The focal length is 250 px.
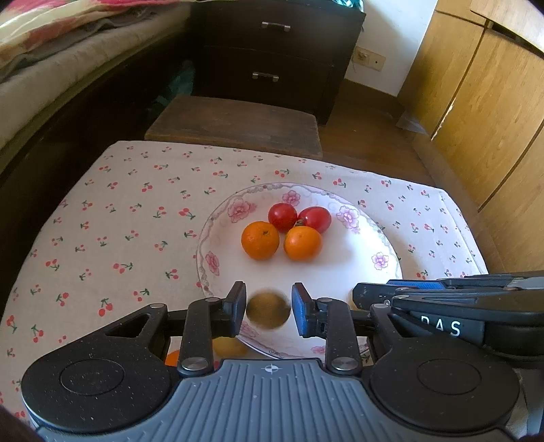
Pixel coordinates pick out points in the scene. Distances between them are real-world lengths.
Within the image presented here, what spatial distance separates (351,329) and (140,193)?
27.0 cm

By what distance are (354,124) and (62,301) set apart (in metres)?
1.163

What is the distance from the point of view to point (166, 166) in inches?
12.02

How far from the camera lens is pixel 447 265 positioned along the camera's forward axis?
0.907ft

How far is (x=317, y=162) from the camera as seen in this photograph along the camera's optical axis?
0.356 m

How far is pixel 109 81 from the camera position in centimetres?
31.8

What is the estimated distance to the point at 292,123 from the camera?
1.366ft

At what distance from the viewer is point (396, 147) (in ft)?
3.303

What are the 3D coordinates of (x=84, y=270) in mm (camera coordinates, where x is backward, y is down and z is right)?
(-187, 37, -174)

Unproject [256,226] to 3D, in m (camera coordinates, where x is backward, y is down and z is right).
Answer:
(-0.221, -0.003, -0.013)

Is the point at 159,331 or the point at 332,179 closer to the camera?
the point at 159,331

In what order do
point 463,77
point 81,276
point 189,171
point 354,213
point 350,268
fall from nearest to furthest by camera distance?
point 81,276 → point 350,268 → point 354,213 → point 189,171 → point 463,77

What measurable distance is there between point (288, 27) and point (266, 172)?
2.186ft

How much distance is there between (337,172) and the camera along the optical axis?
34.6 centimetres

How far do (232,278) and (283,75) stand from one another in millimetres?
825

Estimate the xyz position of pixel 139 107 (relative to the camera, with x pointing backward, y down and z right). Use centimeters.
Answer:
(-46.9, -27.7, -29.8)

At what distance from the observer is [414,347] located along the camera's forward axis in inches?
2.40

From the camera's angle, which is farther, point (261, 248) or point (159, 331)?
point (261, 248)

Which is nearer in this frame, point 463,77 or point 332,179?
point 332,179

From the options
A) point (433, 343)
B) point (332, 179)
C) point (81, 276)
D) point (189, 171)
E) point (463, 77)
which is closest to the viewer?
point (433, 343)

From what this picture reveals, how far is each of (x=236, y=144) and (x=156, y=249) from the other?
0.200m

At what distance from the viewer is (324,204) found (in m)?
0.274

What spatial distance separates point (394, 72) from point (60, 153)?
1.439 meters
